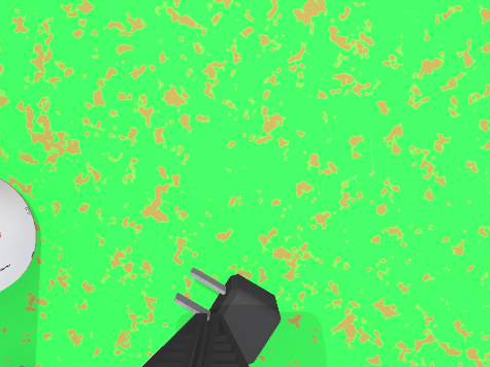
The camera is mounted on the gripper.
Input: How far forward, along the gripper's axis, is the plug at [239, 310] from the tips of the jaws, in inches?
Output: 0.7
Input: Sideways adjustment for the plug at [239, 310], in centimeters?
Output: right 1.0
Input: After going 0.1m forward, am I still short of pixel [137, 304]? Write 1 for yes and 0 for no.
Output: 0
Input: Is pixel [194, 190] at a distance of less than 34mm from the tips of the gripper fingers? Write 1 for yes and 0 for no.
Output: 0
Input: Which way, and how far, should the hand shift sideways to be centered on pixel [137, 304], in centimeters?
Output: left 3.5
